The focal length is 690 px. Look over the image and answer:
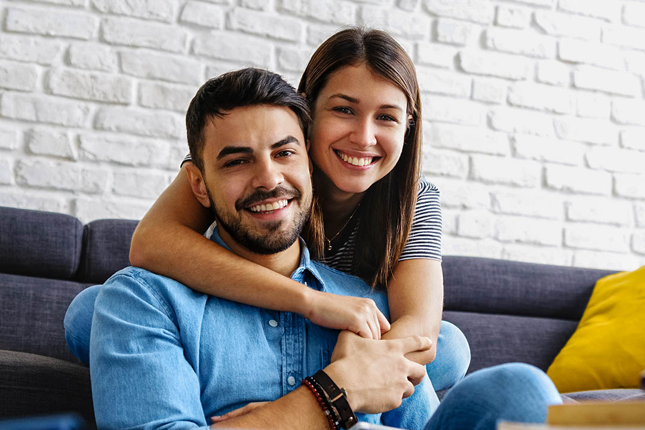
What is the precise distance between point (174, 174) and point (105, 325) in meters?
1.21

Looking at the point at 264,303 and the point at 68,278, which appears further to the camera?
the point at 68,278

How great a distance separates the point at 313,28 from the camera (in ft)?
7.79

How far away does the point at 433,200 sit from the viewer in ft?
5.31

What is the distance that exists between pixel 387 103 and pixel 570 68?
4.68 feet

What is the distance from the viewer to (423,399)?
1287 millimetres

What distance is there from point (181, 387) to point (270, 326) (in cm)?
23

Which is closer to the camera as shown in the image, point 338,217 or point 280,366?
point 280,366

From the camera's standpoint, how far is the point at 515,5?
101 inches

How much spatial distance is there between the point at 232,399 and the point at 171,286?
0.22m

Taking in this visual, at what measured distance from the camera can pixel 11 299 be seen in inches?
69.7

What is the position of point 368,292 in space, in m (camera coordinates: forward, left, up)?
(1.43, -0.09, -0.16)

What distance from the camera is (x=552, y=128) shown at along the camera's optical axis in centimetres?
258

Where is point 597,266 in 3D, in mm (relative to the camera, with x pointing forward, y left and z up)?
(2590, -1034, -194)

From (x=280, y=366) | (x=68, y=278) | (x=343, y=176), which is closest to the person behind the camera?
(x=280, y=366)

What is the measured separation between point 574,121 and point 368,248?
143cm

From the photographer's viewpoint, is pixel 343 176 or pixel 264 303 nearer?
pixel 264 303

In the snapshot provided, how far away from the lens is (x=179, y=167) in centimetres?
226

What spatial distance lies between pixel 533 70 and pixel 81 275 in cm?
175

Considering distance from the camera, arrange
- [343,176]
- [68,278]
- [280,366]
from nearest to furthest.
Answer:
[280,366] < [343,176] < [68,278]

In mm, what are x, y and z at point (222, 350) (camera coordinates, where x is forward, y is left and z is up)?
(1155, 168, -227)

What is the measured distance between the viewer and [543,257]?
8.38 ft

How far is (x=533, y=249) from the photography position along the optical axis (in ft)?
8.34
